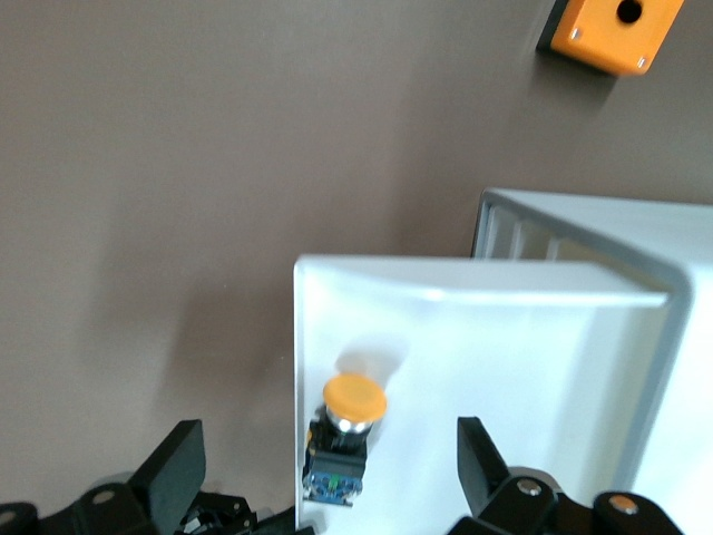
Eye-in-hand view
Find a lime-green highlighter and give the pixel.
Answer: lime-green highlighter not visible
Tell me the distance between the camera and the surface at (607, 300). (Unit: inches) Digits only.
Answer: 8.0
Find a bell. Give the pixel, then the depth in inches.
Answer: not visible
Estimate how far the surface at (20, 97) lies from the drawer located at (502, 357) in the physical scene. (Unit: inches) Digits only.
Answer: 18.7
